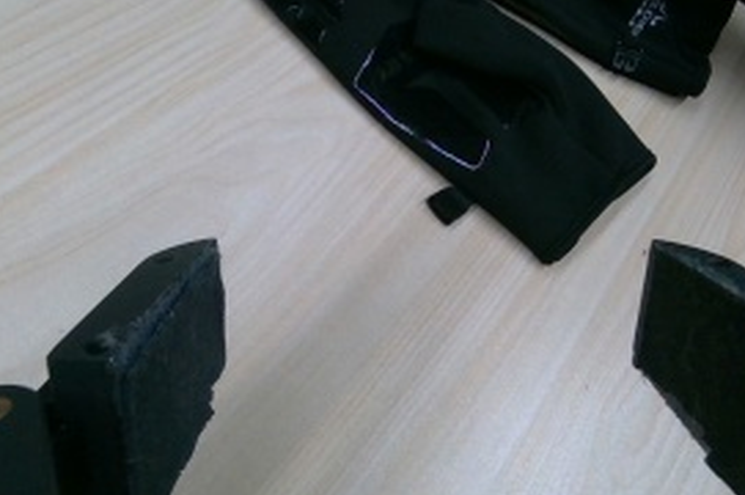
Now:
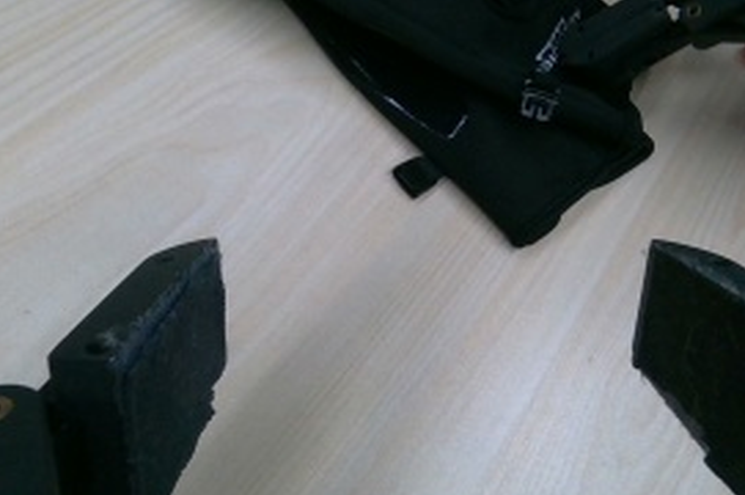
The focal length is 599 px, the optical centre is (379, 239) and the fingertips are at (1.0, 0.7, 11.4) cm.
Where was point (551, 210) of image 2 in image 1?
[575, 227]
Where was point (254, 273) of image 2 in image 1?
[272, 299]
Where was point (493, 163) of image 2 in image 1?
[518, 187]
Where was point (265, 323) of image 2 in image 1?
[282, 346]
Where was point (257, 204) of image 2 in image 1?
[275, 235]
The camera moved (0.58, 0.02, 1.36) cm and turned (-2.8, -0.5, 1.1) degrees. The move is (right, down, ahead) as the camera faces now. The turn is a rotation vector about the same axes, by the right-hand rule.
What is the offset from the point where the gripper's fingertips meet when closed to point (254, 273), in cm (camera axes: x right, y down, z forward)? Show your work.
In image 1: (272, 299)
Lens distortion: small
Corrected for the turn = (272, 299) rotated by (2.8, 0.5, -1.1) degrees = (279, 271)
Shift in x = 279 - 254 = 25 px
Pixels from centre = 279 - 379 = -100 px
Depth = (focal length × move right - pixels from centre × move ahead) / shift = (599 × 0.58 - (-100) × 1.36) / 25 = (347.42 - (-136)) / 25 = 483.42 / 25 = 19.3 cm
Right of the camera = (x - centre x) × depth / focal length = (254 - 379) × 19.3 / 599 = -4.0 cm
Down from the camera = (y - centre y) × depth / focal length = (273 - 239) × 19.3 / 599 = 1.1 cm
From the fingertips = (right, down, depth) - fingertips = (-4.0, 1.1, 19.3) - (1.0, 0.7, 11.4) = (-5.0, 0.4, 7.9) cm
Between the fingers? no
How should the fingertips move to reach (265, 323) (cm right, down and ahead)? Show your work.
In image 1: (282, 346)
Lens distortion: small
Corrected for the turn = (282, 346) rotated by (2.8, 0.5, -1.1) degrees = (290, 318)
Shift in x = 290 - 265 = 25 px
Pixels from centre = 290 - 379 = -89 px
Depth = (focal length × move right - pixels from centre × move ahead) / shift = (599 × 0.58 - (-89) × 1.36) / 25 = (347.42 - (-121.04)) / 25 = 468.46 / 25 = 18.7 cm
Right of the camera = (x - centre x) × depth / focal length = (265 - 379) × 18.7 / 599 = -3.6 cm
Down from the camera = (y - centre y) × depth / focal length = (323 - 239) × 18.7 / 599 = 2.6 cm
From the fingertips = (right, down, depth) - fingertips = (-3.6, 2.6, 18.7) - (1.0, 0.7, 11.4) = (-4.6, 1.9, 7.3) cm
Between the fingers? no
